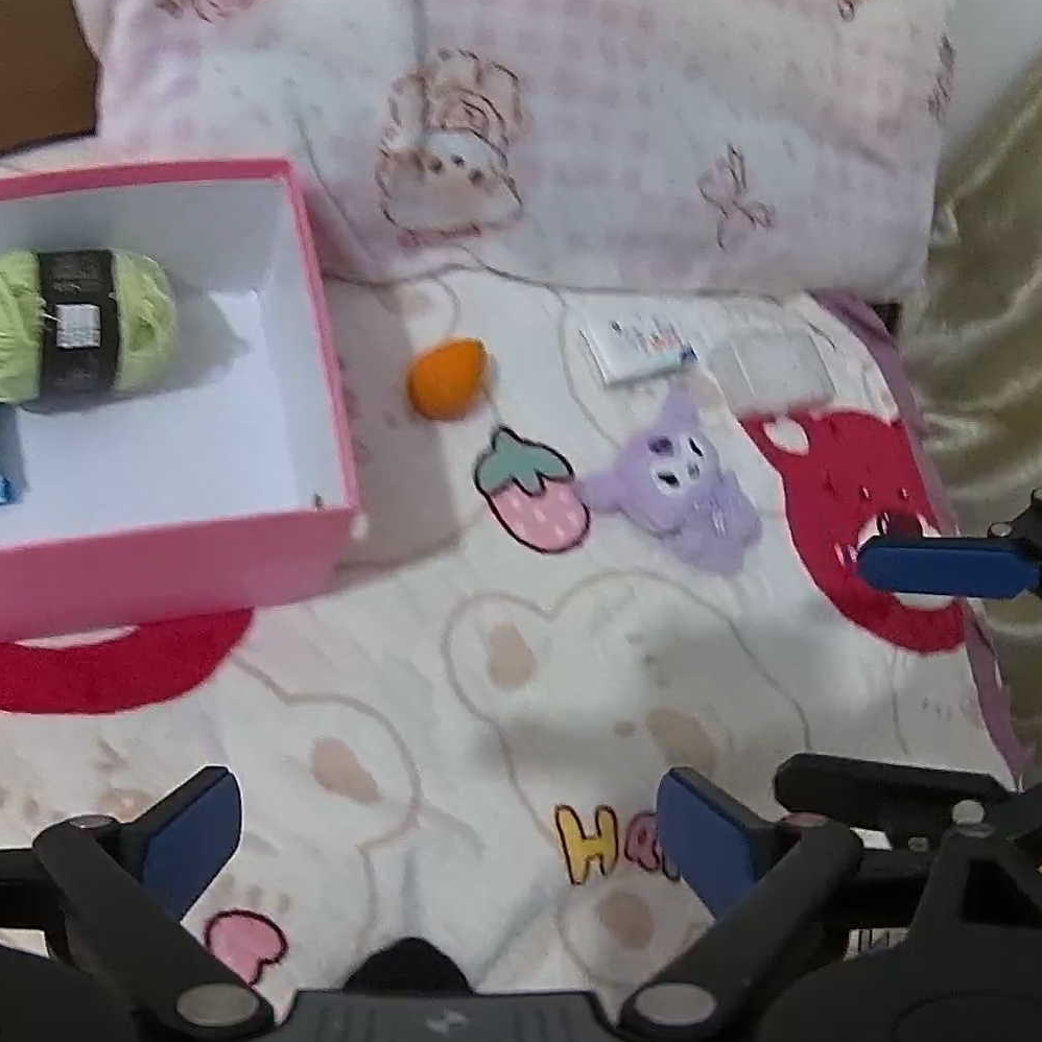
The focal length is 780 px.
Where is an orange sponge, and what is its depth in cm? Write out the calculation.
Position in the image: (449, 374)
Edge pixels: (405, 380), (488, 380)
Size in the image = 488 - 405 = 83 px
True size ≈ 4.8 cm
Depth = focal length · true size / size in the image = 780 · 4.8 / 83 = 45.1 cm
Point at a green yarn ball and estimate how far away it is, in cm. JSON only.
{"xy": [68, 325], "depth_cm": 33.1}
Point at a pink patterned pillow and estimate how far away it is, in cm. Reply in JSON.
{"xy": [538, 111], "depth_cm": 41.1}
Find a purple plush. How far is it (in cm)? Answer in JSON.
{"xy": [679, 476], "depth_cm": 44.0}
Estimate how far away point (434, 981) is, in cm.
34.2
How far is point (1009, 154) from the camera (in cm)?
62.7
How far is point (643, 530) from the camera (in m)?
0.461
